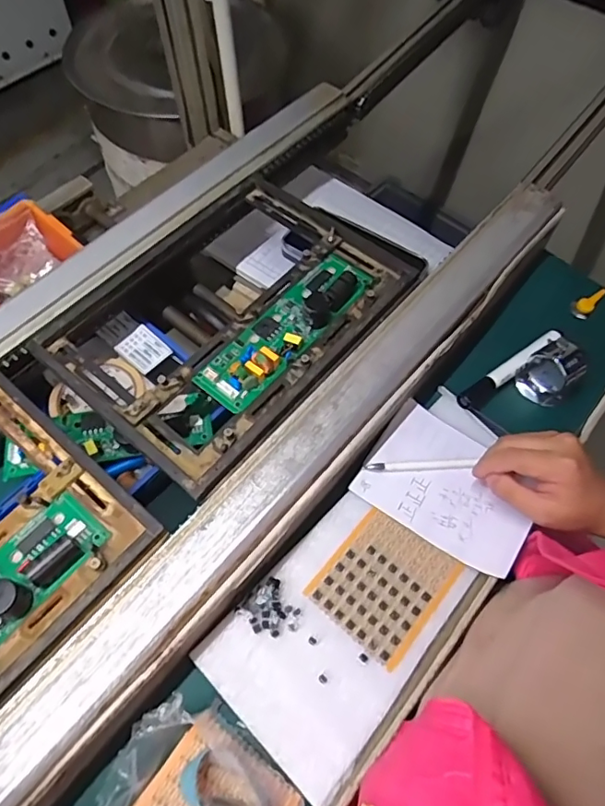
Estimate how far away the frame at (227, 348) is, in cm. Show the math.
Edge pixels: (114, 433), (332, 215)
True span across the line of sight: about 28.3 cm
Span in pixels = sqrt((332 - 114)^2 + (433 - 215)^2) = 308 px
Focal length: about 530 px
Depth = focal length * true span / span in pixels = 530 * 28.3 / 308 = 48.7 cm
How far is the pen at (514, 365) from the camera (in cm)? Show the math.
Edge pixels: (462, 406), (561, 335)
True span across the line of sight: about 11.5 cm
Span in pixels = sqrt((561 - 462)^2 + (406 - 335)^2) = 122 px
Depth = focal length * true span / span in pixels = 530 * 11.5 / 122 = 50.0 cm
